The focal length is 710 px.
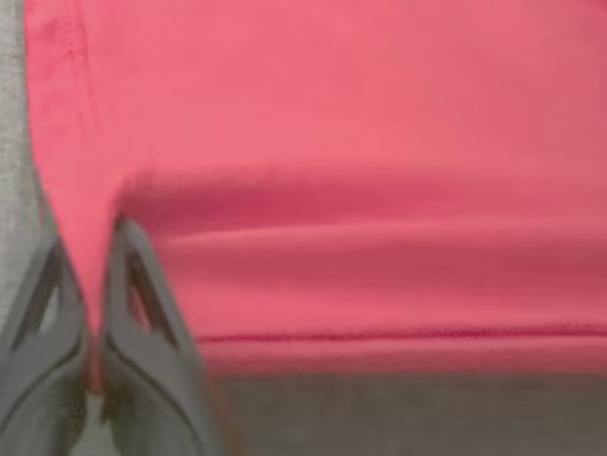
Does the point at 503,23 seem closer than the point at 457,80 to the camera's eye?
No

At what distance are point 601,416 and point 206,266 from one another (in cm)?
10.3

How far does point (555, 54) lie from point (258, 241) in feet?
0.57

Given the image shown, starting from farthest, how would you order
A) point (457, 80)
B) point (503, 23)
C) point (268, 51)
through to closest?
point (503, 23) > point (457, 80) > point (268, 51)

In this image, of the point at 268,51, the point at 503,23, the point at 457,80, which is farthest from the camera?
the point at 503,23

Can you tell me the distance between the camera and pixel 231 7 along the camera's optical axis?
221 millimetres

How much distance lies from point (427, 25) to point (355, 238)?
0.404 feet

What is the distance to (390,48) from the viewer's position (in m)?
0.24

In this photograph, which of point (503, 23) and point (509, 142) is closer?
point (509, 142)

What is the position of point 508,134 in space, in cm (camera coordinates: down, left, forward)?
(-2.8, -5.8, 23.1)

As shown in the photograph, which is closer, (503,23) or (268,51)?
(268,51)

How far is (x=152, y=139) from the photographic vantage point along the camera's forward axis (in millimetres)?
161

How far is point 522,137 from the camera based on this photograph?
0.763 ft

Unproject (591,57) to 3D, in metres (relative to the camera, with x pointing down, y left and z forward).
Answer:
(-0.064, -0.104, 0.297)

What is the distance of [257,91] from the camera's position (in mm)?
195

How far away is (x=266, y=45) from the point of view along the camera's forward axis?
21.3 cm

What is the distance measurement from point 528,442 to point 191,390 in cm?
11.8

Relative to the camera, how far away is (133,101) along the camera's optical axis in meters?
0.17

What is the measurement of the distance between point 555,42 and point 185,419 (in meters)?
0.26

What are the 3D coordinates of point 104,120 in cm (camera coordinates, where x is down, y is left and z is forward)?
(-2.5, 4.5, 15.8)

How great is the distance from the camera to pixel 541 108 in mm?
251

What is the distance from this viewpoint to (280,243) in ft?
0.53

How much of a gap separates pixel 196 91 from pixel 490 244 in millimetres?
80
